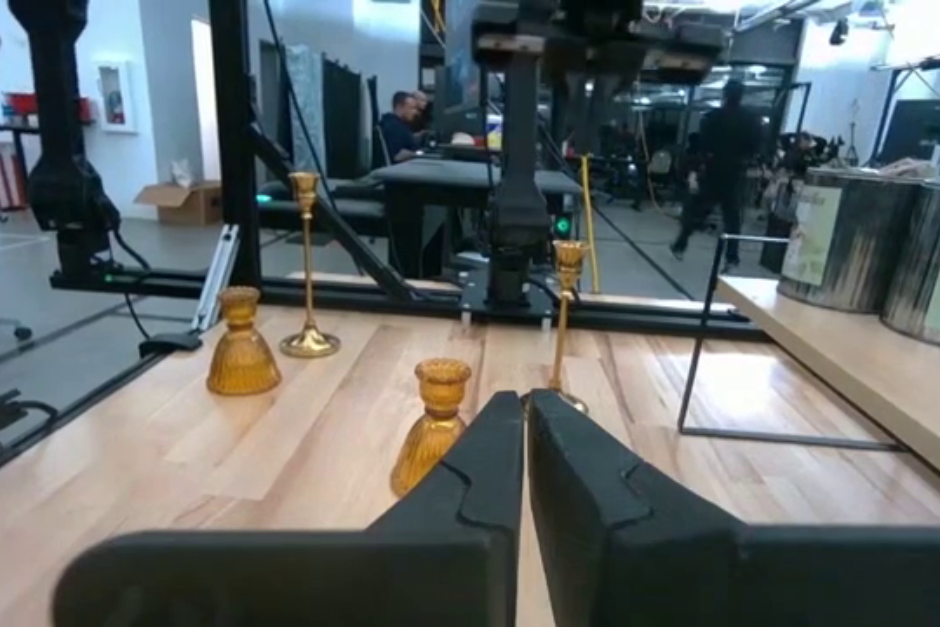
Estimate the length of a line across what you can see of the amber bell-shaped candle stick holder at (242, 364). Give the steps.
Actual size ~ 10.0 cm
Edge pixels: (244, 288), (244, 394)
Apparent size = 394 - 288 = 106 px
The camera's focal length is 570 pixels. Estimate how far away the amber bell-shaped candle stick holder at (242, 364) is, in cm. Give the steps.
Distance from the camera = focal length * actual size / apparent size = 570 * 10.0 / 106 = 53.8 cm
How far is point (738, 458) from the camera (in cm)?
47.5
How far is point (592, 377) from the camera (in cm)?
61.8
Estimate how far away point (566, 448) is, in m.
0.079
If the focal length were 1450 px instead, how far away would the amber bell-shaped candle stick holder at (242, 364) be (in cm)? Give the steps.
Distance from the camera = focal length * actual size / apparent size = 1450 * 10.0 / 106 = 136.8 cm
